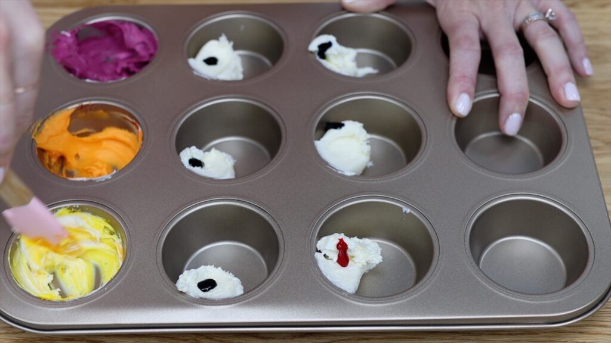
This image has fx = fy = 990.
1. Work out how far the yellow frosting seen at (69, 258) is from the camera's viewpoint.
0.557 meters
2. What's the yellow frosting seen at (69, 258)'s width?
0.063 meters
3. How wide does the pan cavity seen at (529, 244) measure?
0.071 meters
